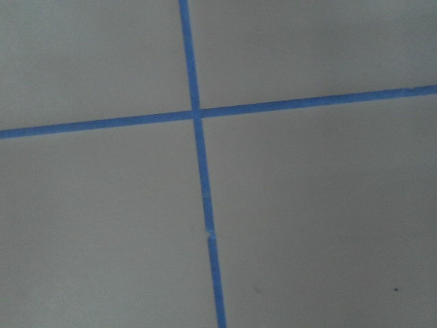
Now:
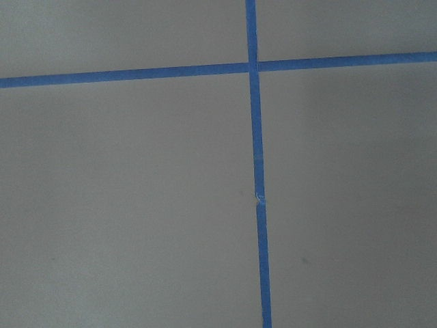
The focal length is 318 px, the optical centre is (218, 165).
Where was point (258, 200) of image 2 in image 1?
[209, 234]
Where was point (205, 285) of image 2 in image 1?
[164, 316]
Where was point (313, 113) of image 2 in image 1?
[254, 152]
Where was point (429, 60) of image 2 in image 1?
[357, 99]
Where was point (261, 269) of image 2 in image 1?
[214, 299]
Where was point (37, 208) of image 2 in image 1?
[6, 251]
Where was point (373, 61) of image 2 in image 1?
[306, 103]
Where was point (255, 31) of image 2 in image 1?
[196, 82]
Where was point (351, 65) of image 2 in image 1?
[285, 108]
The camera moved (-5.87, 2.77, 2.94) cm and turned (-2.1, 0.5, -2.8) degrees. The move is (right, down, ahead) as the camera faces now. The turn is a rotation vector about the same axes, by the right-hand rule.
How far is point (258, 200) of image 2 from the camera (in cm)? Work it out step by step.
In image 1: (209, 234)
Lens distortion: small
Corrected for the turn = (209, 234) rotated by (2.1, -0.5, 2.8) degrees = (203, 221)
Disparity in x = 203 - 258 = -55 px
Pixels from centre = 203 - 218 = -15 px
Depth = (focal length * move right - pixels from centre * move ahead) / disparity = (318 * (-5.87) - (-15) * 2.94) / (-55) = (-1866.66 - (-44.1)) / (-55) = -1822.56 / (-55) = 33.1 cm
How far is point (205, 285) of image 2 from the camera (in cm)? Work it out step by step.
In image 1: (164, 316)
Lens distortion: small
Corrected for the turn = (164, 316) rotated by (2.1, -0.5, 2.8) degrees = (155, 299)
Disparity in x = 155 - 205 = -50 px
Pixels from centre = 155 - 218 = -63 px
Depth = (focal length * move right - pixels from centre * move ahead) / disparity = (318 * (-5.87) - (-63) * 2.94) / (-50) = (-1866.66 - (-185.22)) / (-50) = -1681.44 / (-50) = 33.6 cm
